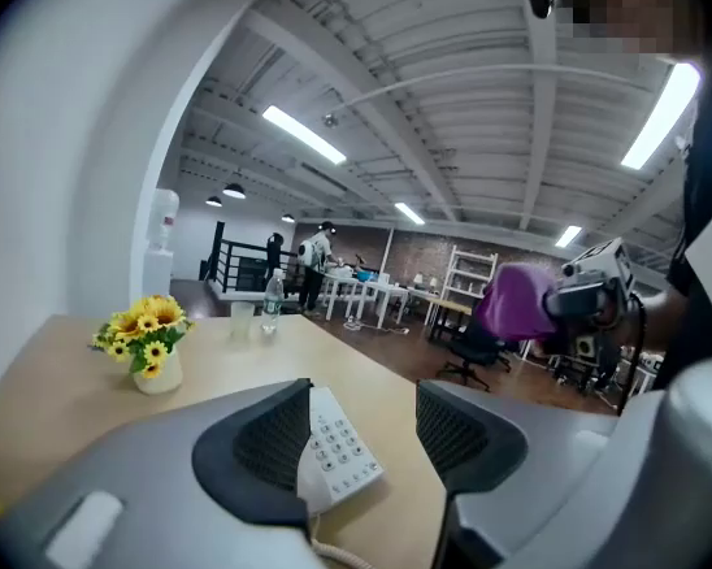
> how far away is the spot at pixel (416, 199) from the camera in this shot
Round it.
15 ft
> What depth does the camera see the spot at pixel (373, 300) at? Round it.
17 ft
> Who's closer to the camera, the spot at pixel (239, 413) or the telephone at (337, 451)?
the spot at pixel (239, 413)
> Is the spot at pixel (415, 160) less than 4 ft from the camera? Answer yes or no.
no
